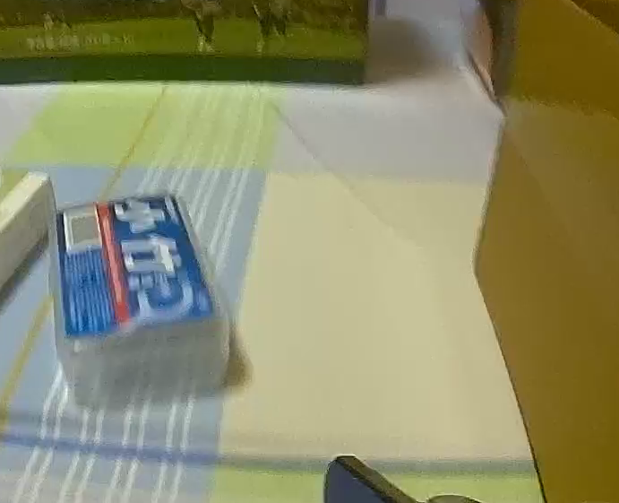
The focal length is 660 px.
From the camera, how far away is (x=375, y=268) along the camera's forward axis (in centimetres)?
28.0

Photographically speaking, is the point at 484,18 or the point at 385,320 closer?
the point at 385,320

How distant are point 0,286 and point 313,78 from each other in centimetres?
24.9

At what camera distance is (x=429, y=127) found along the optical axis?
0.390m

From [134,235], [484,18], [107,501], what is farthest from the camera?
[484,18]

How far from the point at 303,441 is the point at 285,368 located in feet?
0.104

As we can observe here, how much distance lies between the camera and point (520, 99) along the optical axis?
0.729ft

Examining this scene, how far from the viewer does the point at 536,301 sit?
21.2 centimetres

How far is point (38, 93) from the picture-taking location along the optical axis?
40.2 centimetres

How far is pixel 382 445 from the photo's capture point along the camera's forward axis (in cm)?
20.8

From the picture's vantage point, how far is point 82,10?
38.6cm

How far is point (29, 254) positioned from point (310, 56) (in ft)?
0.737

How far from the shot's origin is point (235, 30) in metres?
0.400

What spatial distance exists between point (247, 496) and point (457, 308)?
0.385 feet

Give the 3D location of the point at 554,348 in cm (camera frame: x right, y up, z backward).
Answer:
(7.6, -2.8, -19.5)

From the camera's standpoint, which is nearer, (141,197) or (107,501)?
(107,501)

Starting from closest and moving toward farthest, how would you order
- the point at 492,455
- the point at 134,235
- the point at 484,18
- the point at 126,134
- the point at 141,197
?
the point at 492,455 → the point at 134,235 → the point at 141,197 → the point at 126,134 → the point at 484,18

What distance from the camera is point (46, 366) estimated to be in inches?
8.67

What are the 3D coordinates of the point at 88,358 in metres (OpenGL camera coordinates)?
(-0.066, -0.032, -0.193)

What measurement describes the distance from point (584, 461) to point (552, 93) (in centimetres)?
10.6

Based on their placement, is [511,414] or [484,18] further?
[484,18]

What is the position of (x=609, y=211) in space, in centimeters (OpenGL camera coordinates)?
(7.8, 1.1, -16.1)

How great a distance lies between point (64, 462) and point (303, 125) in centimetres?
24.4
